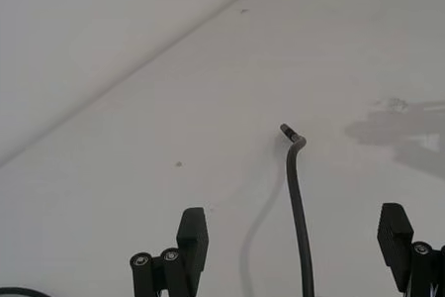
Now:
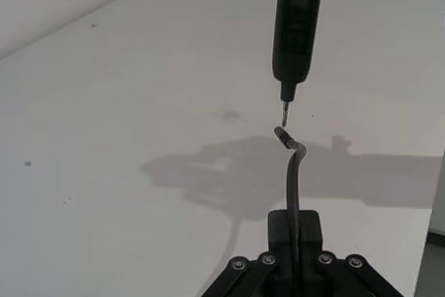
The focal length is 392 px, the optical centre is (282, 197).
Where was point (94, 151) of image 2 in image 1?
[241, 152]
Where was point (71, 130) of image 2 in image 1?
[219, 127]
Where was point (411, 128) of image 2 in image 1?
out of view
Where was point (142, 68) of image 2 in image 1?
[292, 54]
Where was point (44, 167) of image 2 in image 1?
[192, 169]
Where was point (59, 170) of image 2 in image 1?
[206, 173]
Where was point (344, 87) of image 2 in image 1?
out of view
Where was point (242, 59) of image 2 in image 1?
[408, 34]
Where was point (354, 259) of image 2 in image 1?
on the gripper
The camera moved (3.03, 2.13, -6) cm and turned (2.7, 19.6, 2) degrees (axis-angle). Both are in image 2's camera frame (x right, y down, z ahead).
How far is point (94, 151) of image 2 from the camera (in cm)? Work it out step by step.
Same point in image 1: (241, 152)
Lens distortion: small
Corrected for the turn = (241, 152) rotated by (-2.7, -19.6, -2) degrees = (94, 171)
Shift in y = 171 - 151 = 20 px
Pixels from centre = 171 - 197 = -26 px
Depth = (focal length · move down - pixels from centre · move ahead) / shift = (392 · 2.13 - (-26) · (-6)) / 20 = (834.96 - 156) / 20 = 678.96 / 20 = 33.9 cm
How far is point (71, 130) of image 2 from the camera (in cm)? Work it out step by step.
Same point in image 1: (219, 127)
Lens distortion: small
Corrected for the turn = (219, 127) rotated by (-2.7, -19.6, -2) degrees = (66, 144)
Shift in y = 144 - 130 = 14 px
Pixels from centre = 144 - 197 = -53 px
Depth = (focal length · move down - pixels from centre · move ahead) / shift = (392 · 2.13 - (-53) · (-6)) / 14 = (834.96 - 318) / 14 = 516.96 / 14 = 36.9 cm
